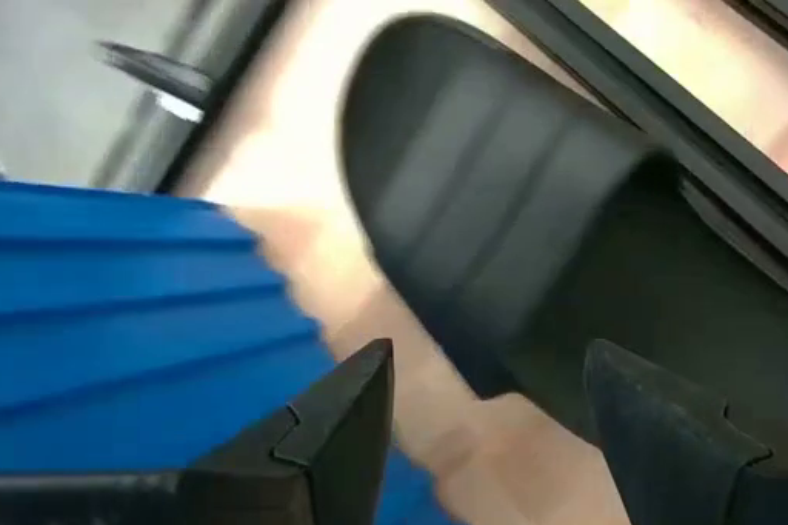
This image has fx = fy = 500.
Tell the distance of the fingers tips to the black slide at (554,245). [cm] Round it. 6 cm.
